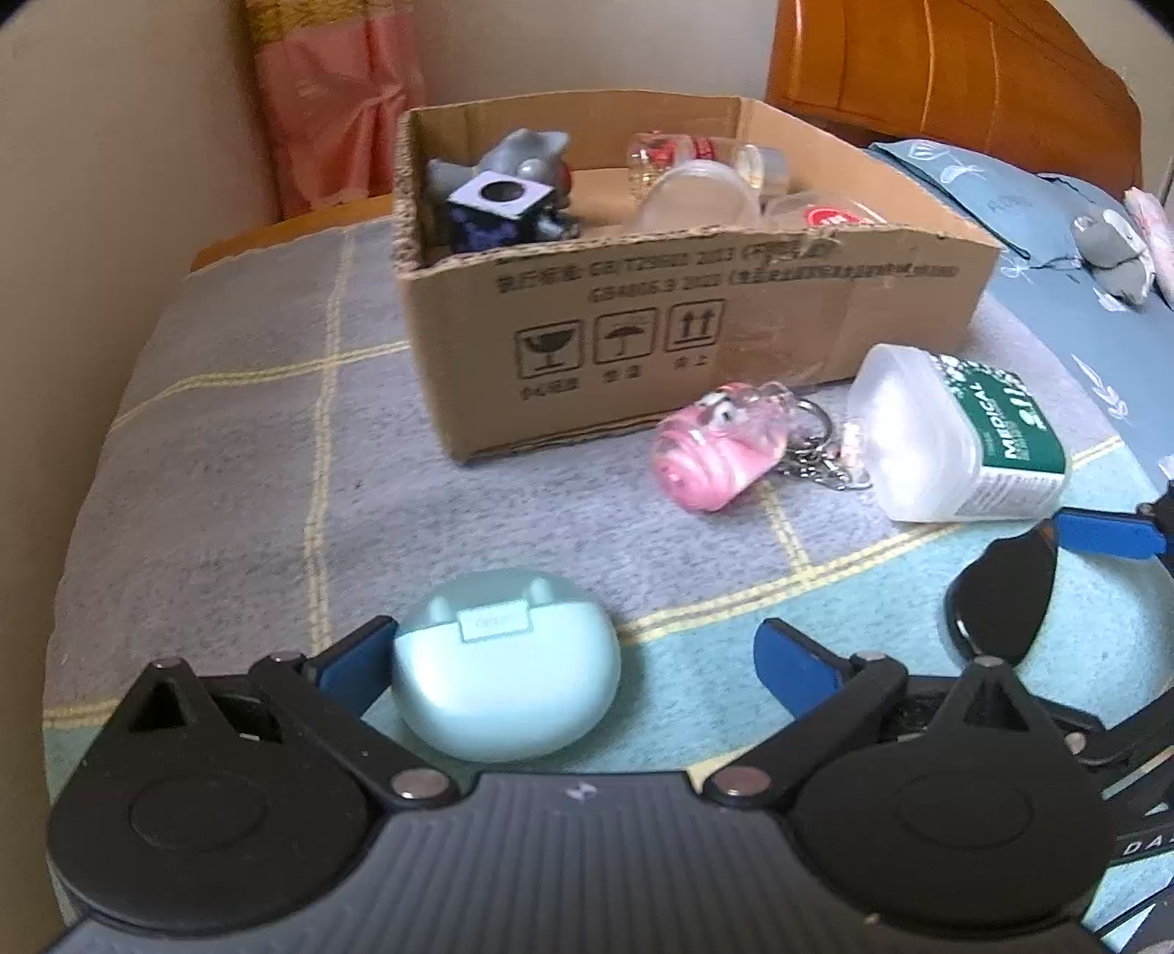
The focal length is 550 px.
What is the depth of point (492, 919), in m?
0.040
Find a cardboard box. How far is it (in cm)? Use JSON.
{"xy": [536, 346], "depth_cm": 15.7}
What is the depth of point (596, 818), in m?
0.055
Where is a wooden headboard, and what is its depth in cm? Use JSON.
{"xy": [866, 74], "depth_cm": 73.1}
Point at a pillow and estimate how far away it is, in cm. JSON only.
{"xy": [988, 177], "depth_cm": 67.2}
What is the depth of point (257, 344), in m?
0.230
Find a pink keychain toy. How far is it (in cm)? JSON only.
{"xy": [711, 448], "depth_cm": 16.7}
